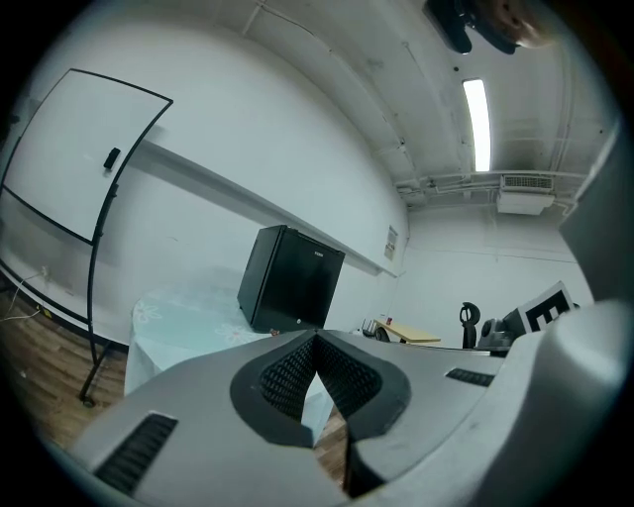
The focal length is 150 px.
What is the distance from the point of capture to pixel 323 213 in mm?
1386

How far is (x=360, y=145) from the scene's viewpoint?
5.556 ft

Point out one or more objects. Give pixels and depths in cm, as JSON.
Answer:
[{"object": "table", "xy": [184, 311], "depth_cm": 48.0}]

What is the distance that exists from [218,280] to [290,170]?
3.365 ft

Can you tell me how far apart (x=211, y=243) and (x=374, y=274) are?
7.377ft

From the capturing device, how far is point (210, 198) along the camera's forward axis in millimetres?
893

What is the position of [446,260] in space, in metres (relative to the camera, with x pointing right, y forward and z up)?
(2.310, 2.196, -0.130)

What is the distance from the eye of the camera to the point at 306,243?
67.1cm

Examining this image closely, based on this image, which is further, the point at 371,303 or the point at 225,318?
the point at 371,303

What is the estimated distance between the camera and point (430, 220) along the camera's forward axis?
2596mm

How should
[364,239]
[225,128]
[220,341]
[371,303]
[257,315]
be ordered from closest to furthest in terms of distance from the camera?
[220,341] → [257,315] → [225,128] → [364,239] → [371,303]

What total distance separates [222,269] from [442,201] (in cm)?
368.3

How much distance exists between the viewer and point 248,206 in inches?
42.24

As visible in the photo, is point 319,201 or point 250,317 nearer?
point 250,317

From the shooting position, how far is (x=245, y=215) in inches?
42.04

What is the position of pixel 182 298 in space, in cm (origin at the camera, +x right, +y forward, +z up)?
(-65.0, 56.5, -21.8)

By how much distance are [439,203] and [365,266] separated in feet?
7.027

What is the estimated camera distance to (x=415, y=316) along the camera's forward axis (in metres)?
2.292
